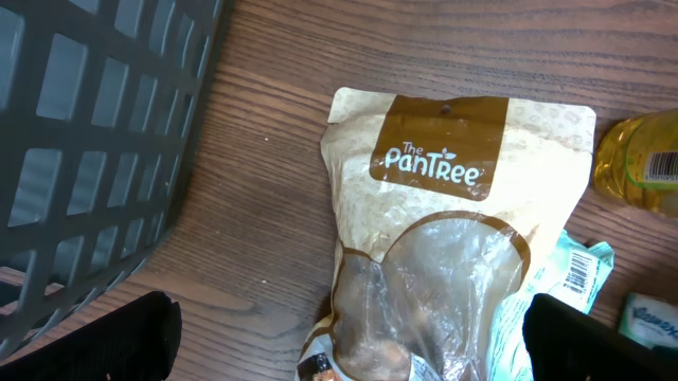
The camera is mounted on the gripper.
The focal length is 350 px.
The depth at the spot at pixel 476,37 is 23.7 centimetres.
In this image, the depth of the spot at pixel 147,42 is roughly 14.3 centimetres.
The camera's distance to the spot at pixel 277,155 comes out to 25.1 centimetres.
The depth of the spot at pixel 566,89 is 23.5 centimetres.
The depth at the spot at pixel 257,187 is 25.3 centimetres.
